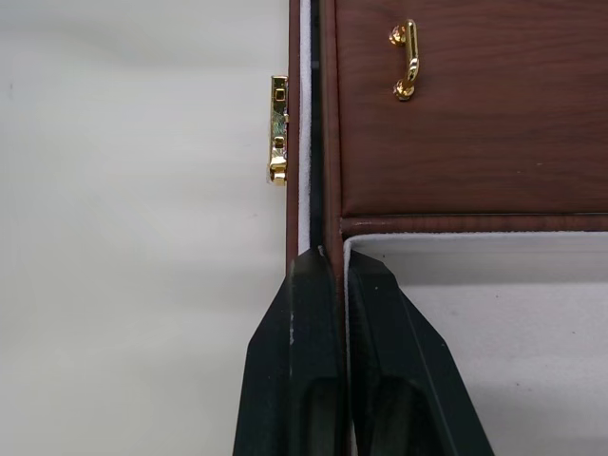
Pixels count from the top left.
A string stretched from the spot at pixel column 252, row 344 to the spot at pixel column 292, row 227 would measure 0.039 meters.
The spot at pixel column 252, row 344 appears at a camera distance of 0.065 meters.
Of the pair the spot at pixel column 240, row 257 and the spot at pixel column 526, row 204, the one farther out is the spot at pixel column 240, row 257.
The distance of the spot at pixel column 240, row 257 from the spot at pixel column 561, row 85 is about 0.126 meters.
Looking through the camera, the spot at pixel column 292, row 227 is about 0.097 meters away.
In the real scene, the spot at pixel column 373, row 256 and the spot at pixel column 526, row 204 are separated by 0.040 meters, point to point.
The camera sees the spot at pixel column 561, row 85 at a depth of 0.100 meters.
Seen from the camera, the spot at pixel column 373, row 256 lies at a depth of 0.104 meters.
